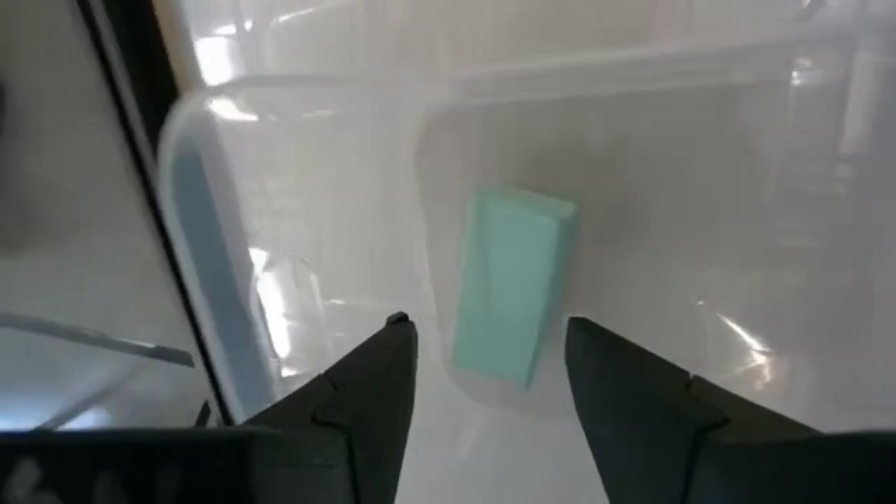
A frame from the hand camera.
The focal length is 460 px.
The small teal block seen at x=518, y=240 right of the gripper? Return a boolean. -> True
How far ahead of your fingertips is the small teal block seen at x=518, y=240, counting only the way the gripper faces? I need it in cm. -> Something like 3.6 centimeters.
